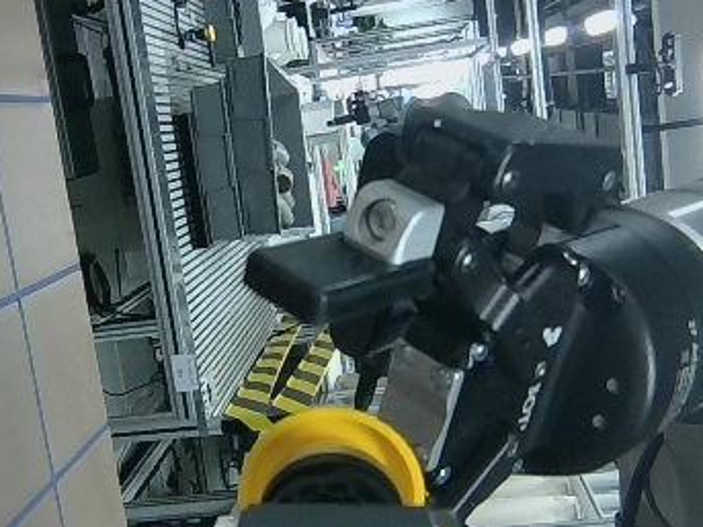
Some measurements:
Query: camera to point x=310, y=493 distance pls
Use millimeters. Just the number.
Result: 188
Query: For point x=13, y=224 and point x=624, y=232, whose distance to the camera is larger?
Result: point x=13, y=224
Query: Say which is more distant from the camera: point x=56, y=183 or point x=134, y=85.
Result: point x=134, y=85
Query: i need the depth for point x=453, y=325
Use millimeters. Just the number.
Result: 264
